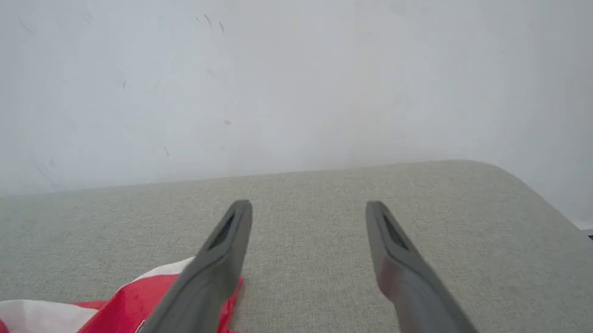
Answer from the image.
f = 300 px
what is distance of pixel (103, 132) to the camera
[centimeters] From the lens, pixel (103, 132) is about 54cm away.
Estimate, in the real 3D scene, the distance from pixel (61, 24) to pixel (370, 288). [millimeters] From pixel (61, 24) to pixel (370, 288) it is 553mm.
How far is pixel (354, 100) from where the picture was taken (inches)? Along the camera's viewing axis, pixel (354, 100) is 20in out.
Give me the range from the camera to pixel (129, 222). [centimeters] From the viewpoint of this photo, pixel (129, 222) is 36cm away.
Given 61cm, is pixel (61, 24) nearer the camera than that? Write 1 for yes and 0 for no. 1
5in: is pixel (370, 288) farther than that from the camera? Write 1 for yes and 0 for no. 1
